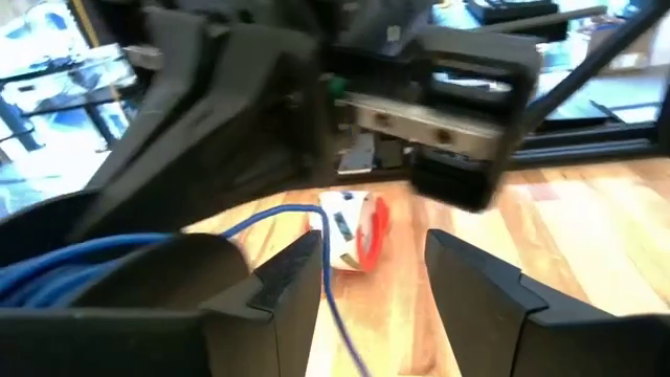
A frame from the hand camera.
Question: How long would a straight line from the spot at pixel (376, 41) to the spot at pixel (173, 136) be, in metres? Leave out the unit.
Answer: 0.090

Question: Does the gap between the lens and the spot at pixel (135, 152) exceed 0.2 meters?
Answer: No.

Question: What is the distance between the camera and the spot at pixel (494, 27), in metres? Leave out the unit.
Answer: 0.745

